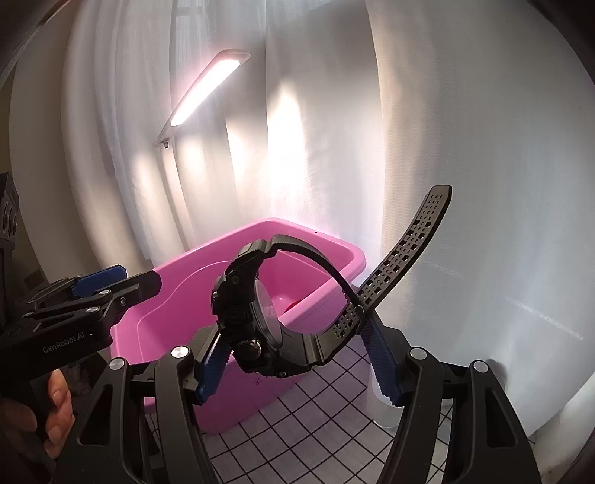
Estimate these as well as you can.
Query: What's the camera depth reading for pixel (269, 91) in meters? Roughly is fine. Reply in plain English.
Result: The distance from the camera to pixel (269, 91) is 0.31 metres.
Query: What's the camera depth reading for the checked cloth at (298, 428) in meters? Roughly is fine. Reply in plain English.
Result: The distance from the camera to the checked cloth at (298, 428) is 0.27 metres.
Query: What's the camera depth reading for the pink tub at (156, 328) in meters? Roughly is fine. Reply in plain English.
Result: The distance from the camera to the pink tub at (156, 328) is 0.35 metres.
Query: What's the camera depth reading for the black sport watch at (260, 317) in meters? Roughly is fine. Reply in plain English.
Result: The distance from the camera to the black sport watch at (260, 317) is 0.10 metres.
